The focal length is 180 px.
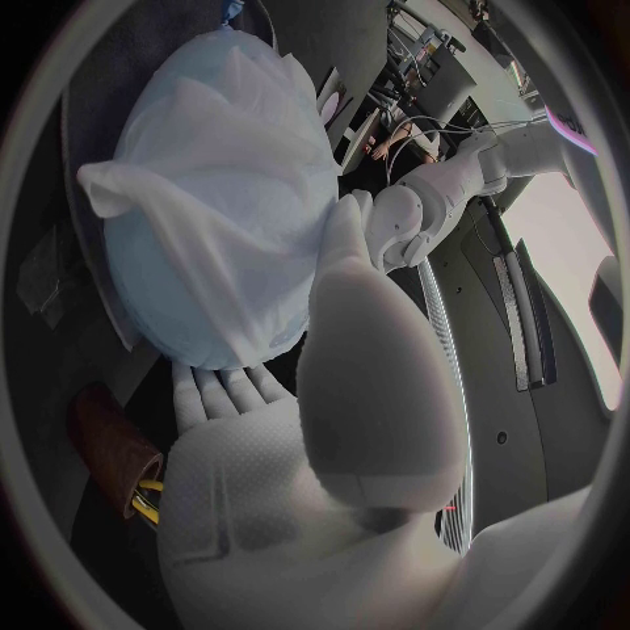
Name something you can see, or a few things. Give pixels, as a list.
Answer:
- pale blue balloon (152, 295)

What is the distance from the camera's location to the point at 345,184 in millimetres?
2383
